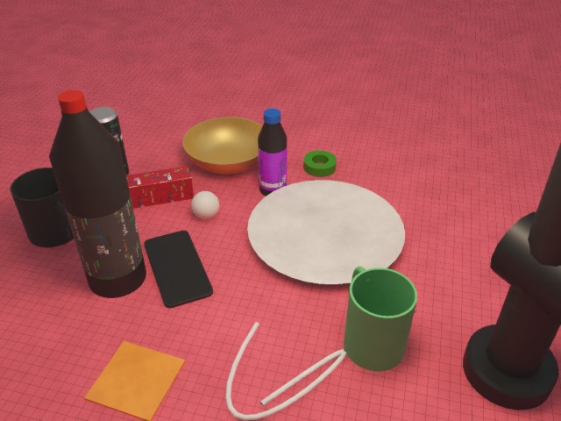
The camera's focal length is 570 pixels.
Prompt: how far apart the bowl near [223, 145] and the mug near [41, 212]
A rough figure will do.
Response: 16 in

Prompt: how far apart the ball near [205, 204] and the spot at [487, 124]
A rough figure will do.
Response: 26 in

Prompt: how far apart the spot at [348, 337] and the spot at [505, 255]
A rough figure will do.
Response: 9 in

Prompt: how far apart the spot at [248, 129] and the spot at [18, 151]
A rough figure will do.
Response: 18 in

Prompt: how far apart the spot at [188, 357] and the spot at [494, 310]
A rough figure will do.
Response: 17 in

Prompt: How far away does the bowl near [223, 145] sit from the point where this was shot? A rough figure will do.
Response: 45 in

Prompt: As seen in the photo, which lies farther from the camera: the mug near [41, 212] or the spot at [188, 357]?
Response: the mug near [41, 212]

